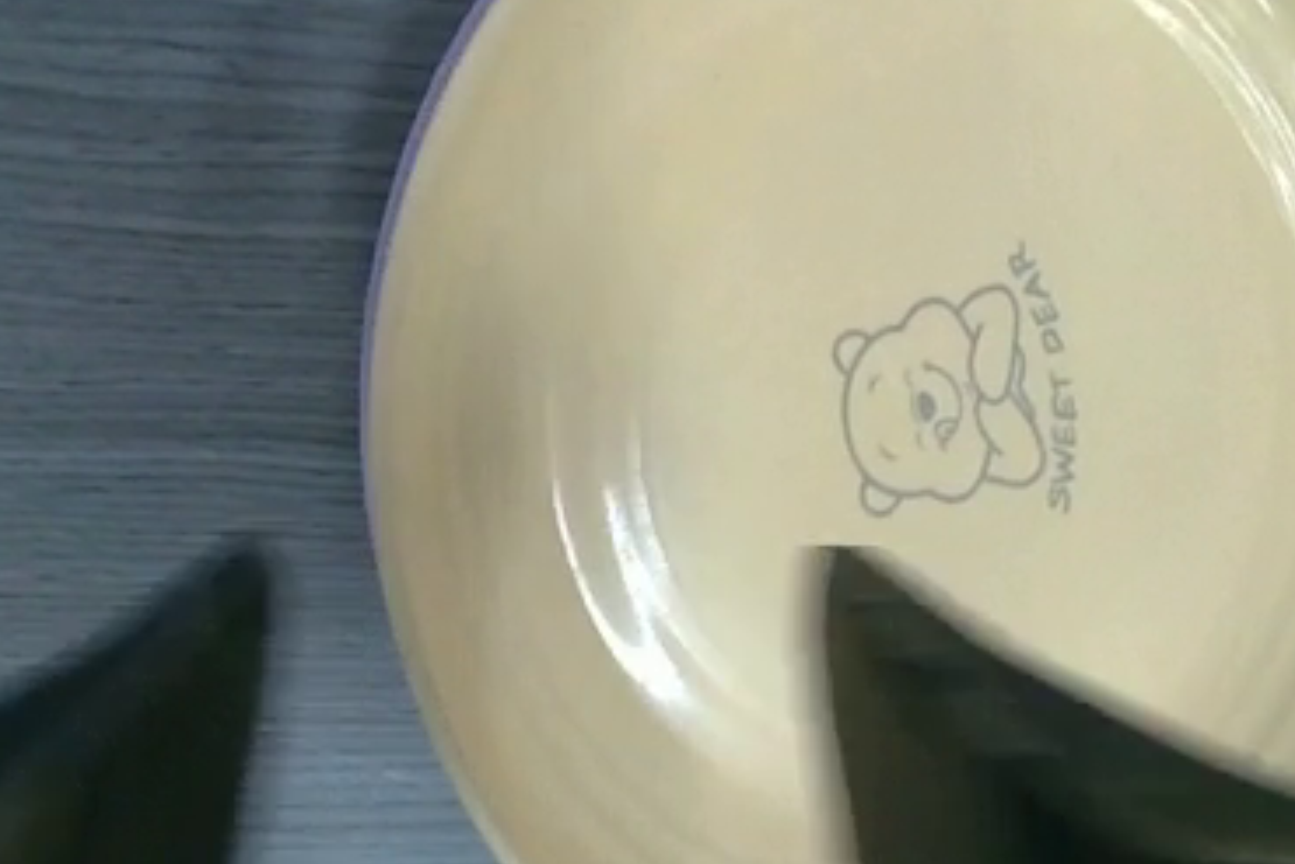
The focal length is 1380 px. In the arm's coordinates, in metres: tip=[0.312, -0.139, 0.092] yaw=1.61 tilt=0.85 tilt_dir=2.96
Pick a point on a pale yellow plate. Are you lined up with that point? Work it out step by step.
Pale yellow plate: pixel (971, 362)
Going straight down, the gripper lands at: (486, 521)
Error right in the image ≈ 0.082 m
Error up in the image ≈ 0.021 m
Image right, in the arm's axes = (cos(yaw), sin(yaw)) = (cos(1.61), sin(1.61)) = (-0.039, 0.999)
Image up, in the arm's axes = (-sin(yaw), cos(yaw)) = (-0.999, -0.039)
Move = error right * image right + error up * image up = 0.082 * (-0.039, 0.999) + 0.021 * (-0.999, -0.039) = (-0.024, 0.081) m
Goal = tip + move = (0.312, -0.139) + (-0.024, 0.081) = (0.288, -0.058) m
Length of the move = sqrt((-0.024)^2 + 0.081^2) = 0.084 m
Lined up (within 0.02 m)? 0.084 >= 0.02, so no
